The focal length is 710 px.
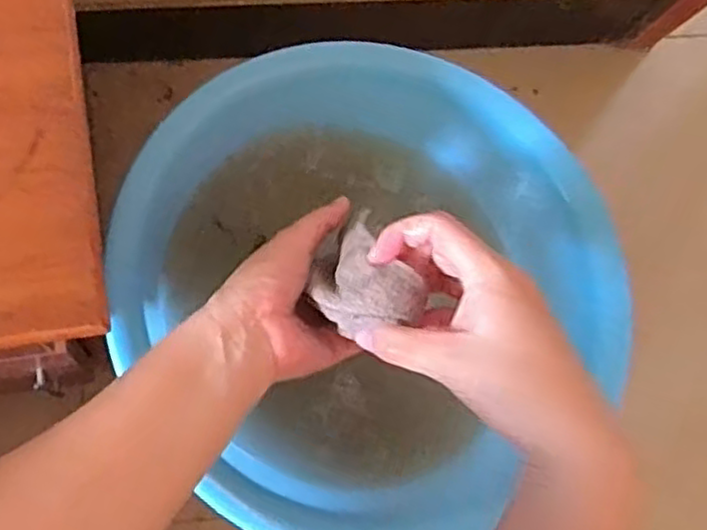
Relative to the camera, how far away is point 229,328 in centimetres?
37.9

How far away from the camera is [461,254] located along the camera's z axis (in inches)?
14.54

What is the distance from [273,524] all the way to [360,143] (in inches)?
11.54

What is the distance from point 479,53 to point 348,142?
55.5 cm

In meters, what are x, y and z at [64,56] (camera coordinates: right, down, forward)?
(-0.150, -0.109, 0.343)

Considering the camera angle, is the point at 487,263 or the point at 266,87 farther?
the point at 266,87

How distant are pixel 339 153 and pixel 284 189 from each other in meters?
0.05

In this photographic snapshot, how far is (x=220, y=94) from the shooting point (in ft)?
1.68

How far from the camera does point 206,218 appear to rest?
0.56 m

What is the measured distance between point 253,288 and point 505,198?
0.25m

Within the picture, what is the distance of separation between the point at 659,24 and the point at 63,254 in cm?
94.1

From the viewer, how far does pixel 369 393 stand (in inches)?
21.40

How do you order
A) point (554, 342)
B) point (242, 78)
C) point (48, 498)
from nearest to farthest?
point (48, 498), point (554, 342), point (242, 78)

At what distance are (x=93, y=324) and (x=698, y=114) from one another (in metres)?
1.08

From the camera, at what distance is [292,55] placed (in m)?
0.54

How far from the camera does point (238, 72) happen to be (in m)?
0.52

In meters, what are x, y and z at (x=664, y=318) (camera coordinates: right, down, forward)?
(0.428, 0.068, 1.160)

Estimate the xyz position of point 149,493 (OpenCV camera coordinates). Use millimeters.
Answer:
(-94, 105, 326)

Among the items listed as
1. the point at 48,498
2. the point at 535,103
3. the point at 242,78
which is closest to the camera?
the point at 48,498

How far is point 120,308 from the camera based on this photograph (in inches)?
17.88

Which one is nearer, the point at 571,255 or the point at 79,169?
the point at 79,169

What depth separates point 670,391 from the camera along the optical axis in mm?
1146

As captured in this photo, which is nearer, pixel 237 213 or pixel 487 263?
pixel 487 263
